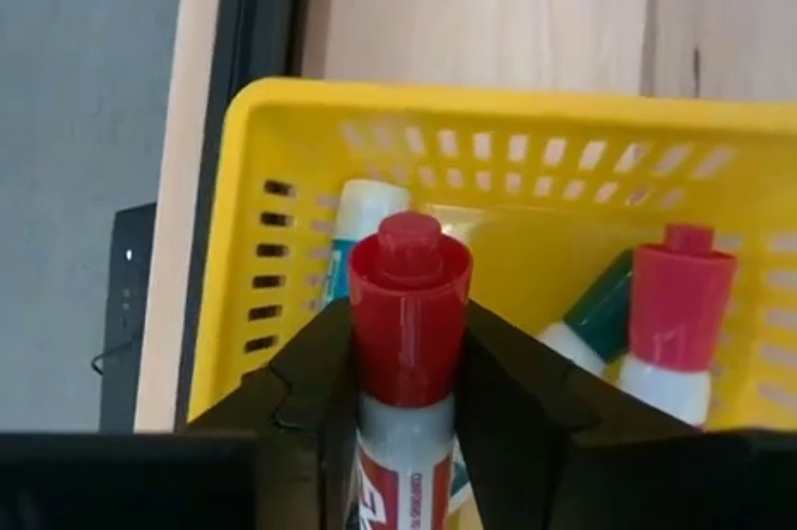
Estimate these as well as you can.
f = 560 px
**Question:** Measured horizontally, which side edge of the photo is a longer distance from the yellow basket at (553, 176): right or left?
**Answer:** left

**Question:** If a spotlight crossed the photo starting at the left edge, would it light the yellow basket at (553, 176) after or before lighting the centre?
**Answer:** after

